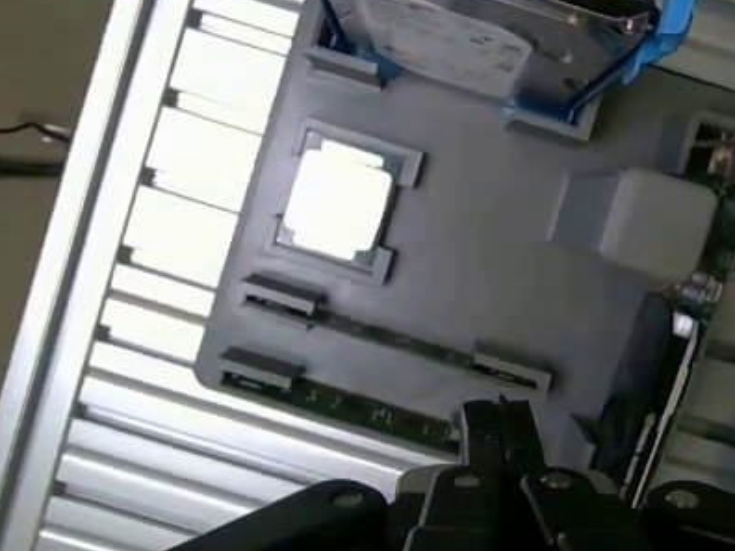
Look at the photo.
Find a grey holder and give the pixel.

(476, 256)

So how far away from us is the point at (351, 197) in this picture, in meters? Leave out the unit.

0.331

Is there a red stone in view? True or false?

False.

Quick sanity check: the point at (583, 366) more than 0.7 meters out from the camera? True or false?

False.

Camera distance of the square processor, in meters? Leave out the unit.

0.332

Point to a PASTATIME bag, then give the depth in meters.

Not in this picture.

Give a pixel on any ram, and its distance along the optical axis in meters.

(342, 403), 0.344 meters

